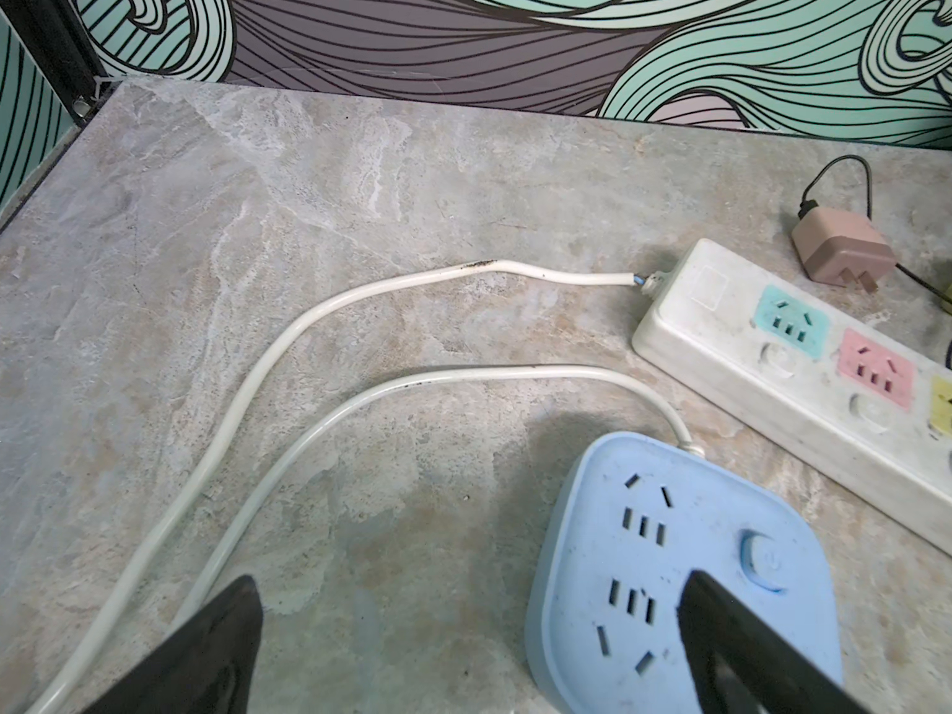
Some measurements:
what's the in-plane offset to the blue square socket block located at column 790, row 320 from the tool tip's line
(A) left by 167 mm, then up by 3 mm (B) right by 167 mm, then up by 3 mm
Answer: (B)
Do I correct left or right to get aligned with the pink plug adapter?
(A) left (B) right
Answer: (B)
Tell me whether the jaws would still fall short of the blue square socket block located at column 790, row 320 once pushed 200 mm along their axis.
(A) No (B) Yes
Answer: (A)
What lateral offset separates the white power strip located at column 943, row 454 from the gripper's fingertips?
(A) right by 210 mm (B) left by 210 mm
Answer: (A)
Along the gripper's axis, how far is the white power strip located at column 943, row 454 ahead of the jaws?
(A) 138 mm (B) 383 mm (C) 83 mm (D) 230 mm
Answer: (C)
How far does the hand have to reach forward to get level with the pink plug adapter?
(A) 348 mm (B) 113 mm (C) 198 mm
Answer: (C)
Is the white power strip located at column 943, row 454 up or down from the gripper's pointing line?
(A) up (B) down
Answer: (B)
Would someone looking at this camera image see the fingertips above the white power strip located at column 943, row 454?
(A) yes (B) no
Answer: (B)
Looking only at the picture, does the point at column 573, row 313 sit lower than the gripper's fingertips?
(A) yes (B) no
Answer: (B)
